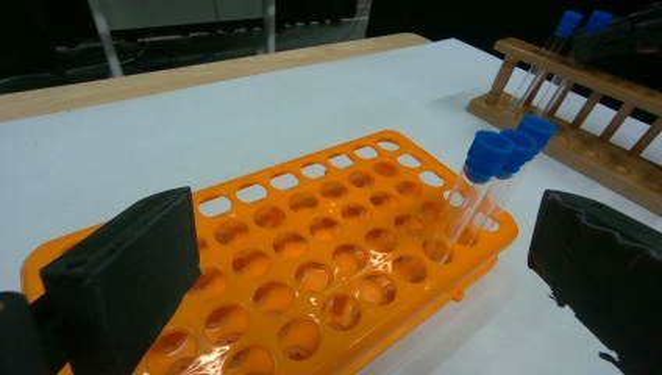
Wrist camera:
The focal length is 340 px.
Estimate how far from the lens the spot at pixel 167,164 is. [cm] Format: JSON

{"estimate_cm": 28.4}

How far away from the viewer does the orange tube rack located at 313,258 sit in cm? Format: JSON

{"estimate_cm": 17.4}

How far are the spot at pixel 545,153 and the spot at pixel 167,164 from each other in cm? Format: JSON

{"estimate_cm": 37.8}

Next, the distance between the spot at pixel 380,241 and the orange tube rack located at 313,258. [cm] Format: JSON

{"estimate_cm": 4.1}

Estimate the camera's range to the spot at pixel 380,241. [cm] Format: JSON

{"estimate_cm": 19.2}

